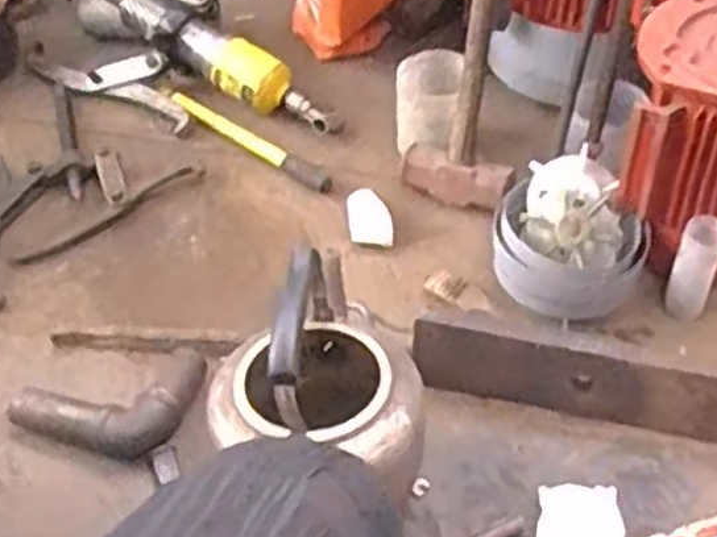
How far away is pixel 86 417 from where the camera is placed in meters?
1.021

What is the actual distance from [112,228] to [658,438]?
0.768 m

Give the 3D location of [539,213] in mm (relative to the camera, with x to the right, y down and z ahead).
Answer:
(229, -69, 1149)

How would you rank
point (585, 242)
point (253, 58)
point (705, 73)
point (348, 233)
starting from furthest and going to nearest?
1. point (253, 58)
2. point (348, 233)
3. point (585, 242)
4. point (705, 73)

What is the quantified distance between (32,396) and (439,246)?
1.762ft

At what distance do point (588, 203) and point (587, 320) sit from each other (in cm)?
14.5

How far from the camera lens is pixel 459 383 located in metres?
1.048

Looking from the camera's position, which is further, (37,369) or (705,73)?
(37,369)

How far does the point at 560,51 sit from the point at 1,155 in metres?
0.849

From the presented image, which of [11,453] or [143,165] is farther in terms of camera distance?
[143,165]

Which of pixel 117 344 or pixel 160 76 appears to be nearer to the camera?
pixel 117 344

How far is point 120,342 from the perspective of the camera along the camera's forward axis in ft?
3.734

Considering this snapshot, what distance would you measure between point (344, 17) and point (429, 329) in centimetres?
65.9

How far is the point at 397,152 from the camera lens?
1.348 m

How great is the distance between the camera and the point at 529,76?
1.369 metres

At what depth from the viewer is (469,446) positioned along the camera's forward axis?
1014 millimetres

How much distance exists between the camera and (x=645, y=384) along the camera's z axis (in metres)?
1.004

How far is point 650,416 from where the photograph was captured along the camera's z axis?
102.0cm

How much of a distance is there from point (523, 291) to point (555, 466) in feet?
0.726

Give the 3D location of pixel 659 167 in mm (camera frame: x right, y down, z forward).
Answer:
(357, -120, 1073)

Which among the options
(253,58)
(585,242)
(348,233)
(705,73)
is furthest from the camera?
(253,58)

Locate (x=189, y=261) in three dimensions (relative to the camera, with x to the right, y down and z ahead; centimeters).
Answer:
(-23.2, -1.0, 126.5)

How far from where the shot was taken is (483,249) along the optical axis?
1.188 meters
